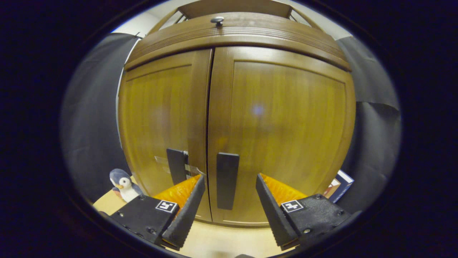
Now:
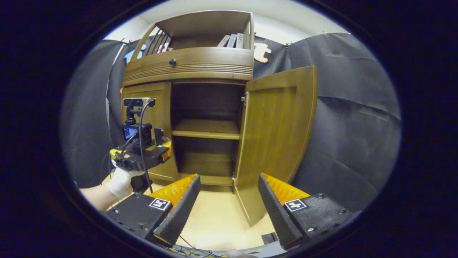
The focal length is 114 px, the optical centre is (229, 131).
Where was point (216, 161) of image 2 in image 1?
hidden
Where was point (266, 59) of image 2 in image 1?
hidden
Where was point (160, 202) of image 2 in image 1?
on the gripper
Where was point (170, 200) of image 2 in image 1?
on the gripper
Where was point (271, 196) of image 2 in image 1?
on the gripper
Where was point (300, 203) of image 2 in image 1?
on the gripper
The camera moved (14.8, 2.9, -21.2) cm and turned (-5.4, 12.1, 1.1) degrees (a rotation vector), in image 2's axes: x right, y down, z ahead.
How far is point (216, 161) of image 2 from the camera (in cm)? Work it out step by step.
Same point in image 1: hidden, so can't triangulate
Estimated depth ≈ 68.0 cm
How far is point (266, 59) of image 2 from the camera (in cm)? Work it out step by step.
Same point in image 1: hidden, so can't triangulate
Estimated depth ≈ 82.8 cm
